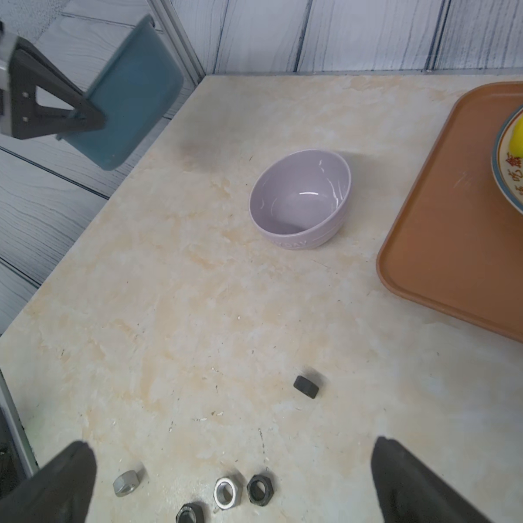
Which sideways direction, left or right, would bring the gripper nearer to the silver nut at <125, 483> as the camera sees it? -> Left.
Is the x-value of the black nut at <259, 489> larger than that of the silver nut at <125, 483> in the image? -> Yes.
